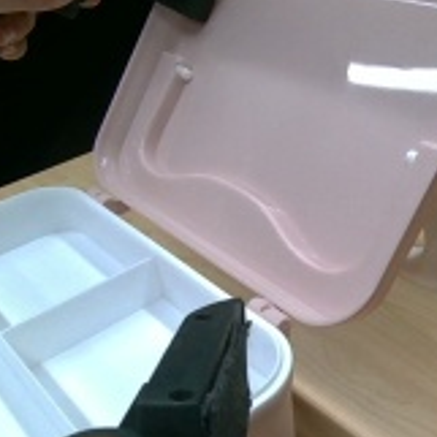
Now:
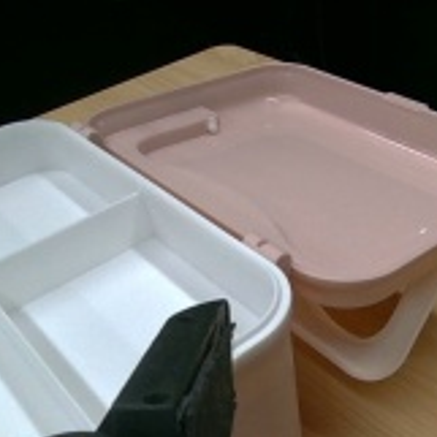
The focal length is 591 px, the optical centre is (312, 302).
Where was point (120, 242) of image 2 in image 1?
[133, 303]
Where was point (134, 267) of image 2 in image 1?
[145, 325]
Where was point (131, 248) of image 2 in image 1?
[143, 308]
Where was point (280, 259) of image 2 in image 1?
[283, 323]
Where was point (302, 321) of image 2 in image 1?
[300, 376]
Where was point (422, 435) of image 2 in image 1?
out of view
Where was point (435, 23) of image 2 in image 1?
hidden
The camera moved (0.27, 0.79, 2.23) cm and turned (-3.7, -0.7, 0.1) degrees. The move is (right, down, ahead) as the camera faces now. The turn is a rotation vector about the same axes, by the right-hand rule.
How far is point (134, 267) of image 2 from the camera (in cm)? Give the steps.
Same point in image 1: (145, 325)
Lens distortion: small
Without the rotation = (145, 325) rotated by (3.7, 0.7, -0.1) degrees = (153, 287)
Shift in y = 287 - 267 = 20 px
Pixels from centre = 287 - 302 = -15 px
Depth = (focal length · move down - pixels from centre · move ahead) / shift = (591 · 0.79 - (-15) · 2.23) / 20 = (466.89 - (-33.45)) / 20 = 500.34 / 20 = 25.0 cm
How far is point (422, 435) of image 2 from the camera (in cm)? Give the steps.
Same point in image 1: out of view, so can't triangulate
Depth ≈ 30.3 cm
